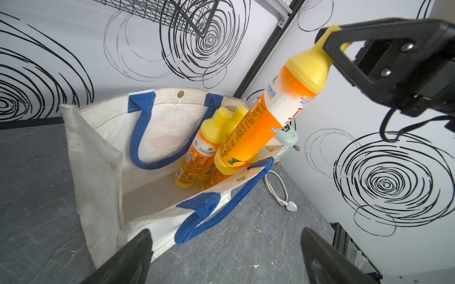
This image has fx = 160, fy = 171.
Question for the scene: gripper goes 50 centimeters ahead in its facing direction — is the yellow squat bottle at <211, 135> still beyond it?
No
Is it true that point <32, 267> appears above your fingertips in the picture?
No
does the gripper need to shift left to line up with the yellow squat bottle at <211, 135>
Yes
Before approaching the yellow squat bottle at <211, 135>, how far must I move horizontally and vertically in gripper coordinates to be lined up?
2.8 centimeters to the left; 3.4 centimeters down
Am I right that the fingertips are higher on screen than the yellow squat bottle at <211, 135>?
No
